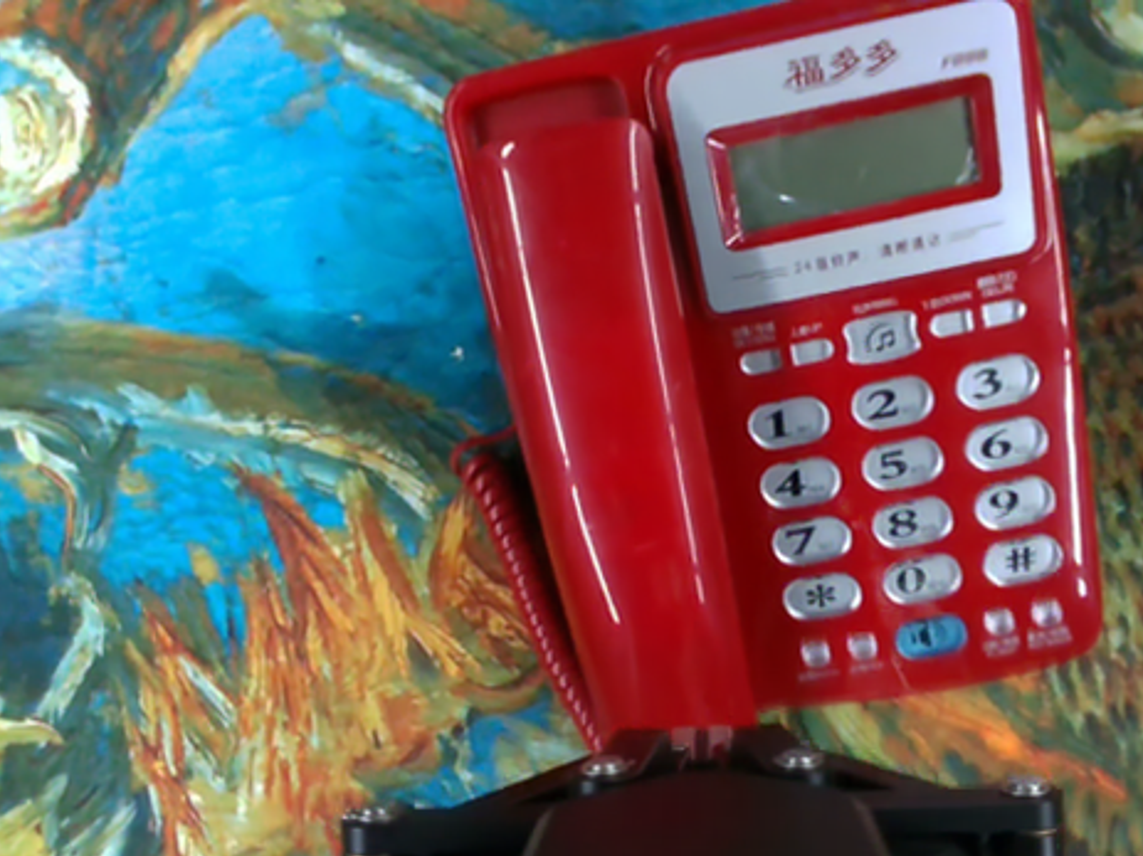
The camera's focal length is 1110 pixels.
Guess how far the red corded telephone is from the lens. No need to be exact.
0.31 meters
